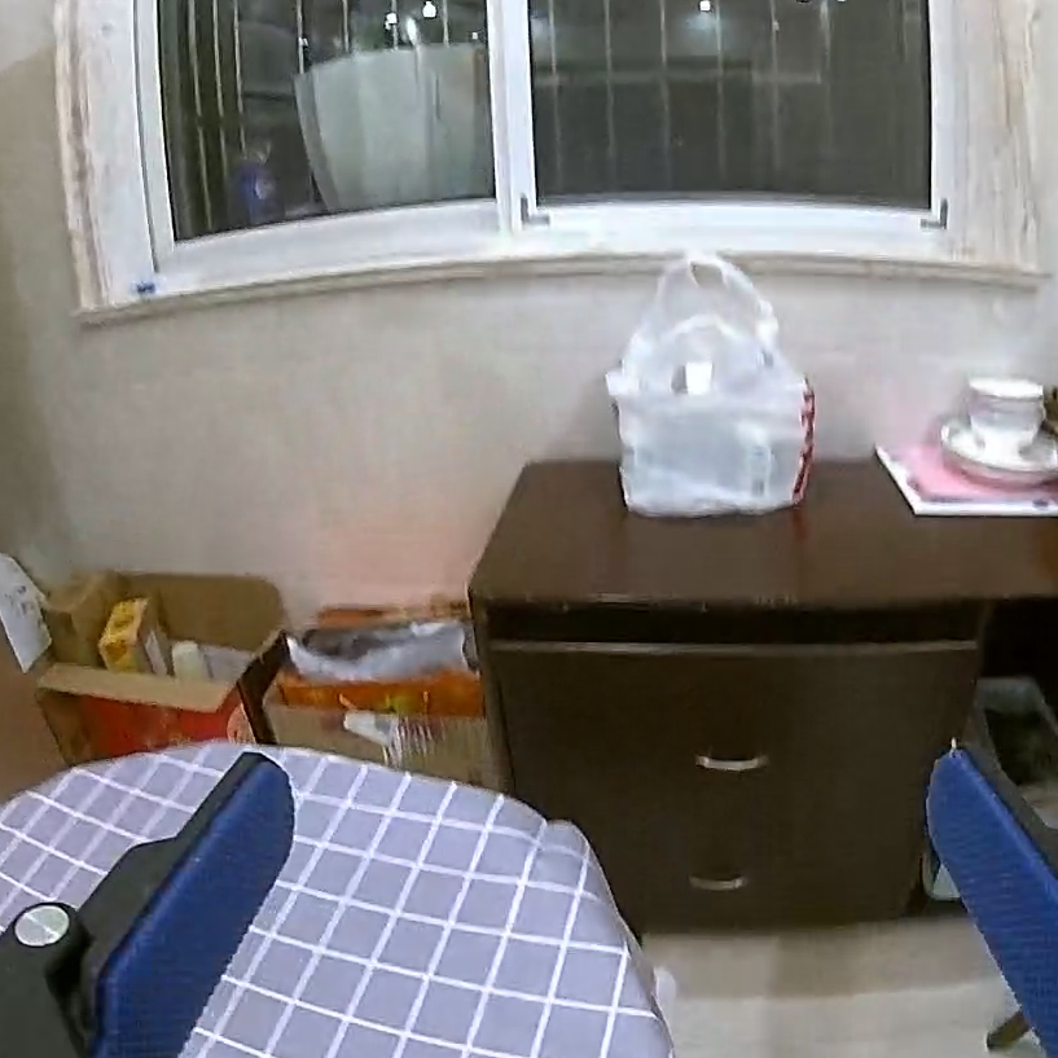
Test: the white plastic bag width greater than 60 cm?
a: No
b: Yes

a: No

